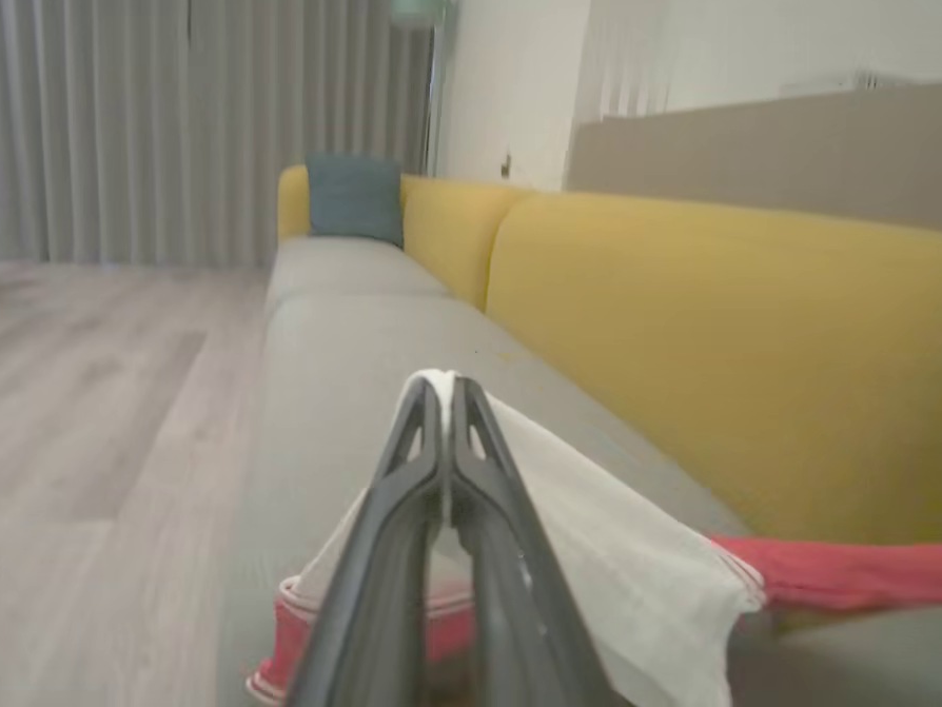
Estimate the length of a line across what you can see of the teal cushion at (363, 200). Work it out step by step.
Physical span ≈ 42.7 cm
Edge pixels: (310, 200), (398, 200)
Apparent span = 398 - 310 = 88 px
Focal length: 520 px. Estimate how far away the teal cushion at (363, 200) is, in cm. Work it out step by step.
Distance = focal length × physical span / apparent span = 520 × 42.7 / 88 = 252.3 cm
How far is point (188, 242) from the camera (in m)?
3.229
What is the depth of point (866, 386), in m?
0.507
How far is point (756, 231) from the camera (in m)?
0.695
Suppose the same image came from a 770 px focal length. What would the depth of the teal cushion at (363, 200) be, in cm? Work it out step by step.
Distance = focal length × physical span / apparent span = 770 × 42.7 / 88 = 373.6 cm
